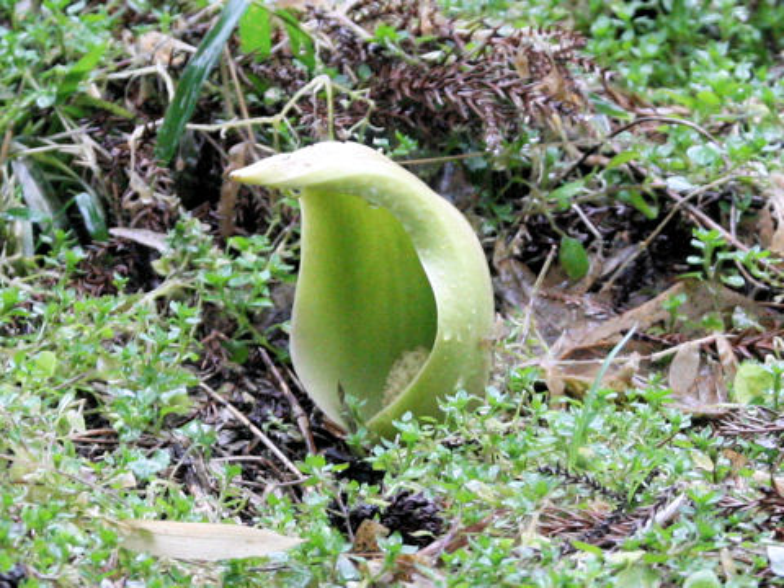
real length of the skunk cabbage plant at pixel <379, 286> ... 13 cm
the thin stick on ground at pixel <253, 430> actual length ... 6 cm
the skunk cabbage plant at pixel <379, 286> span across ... 9 cm
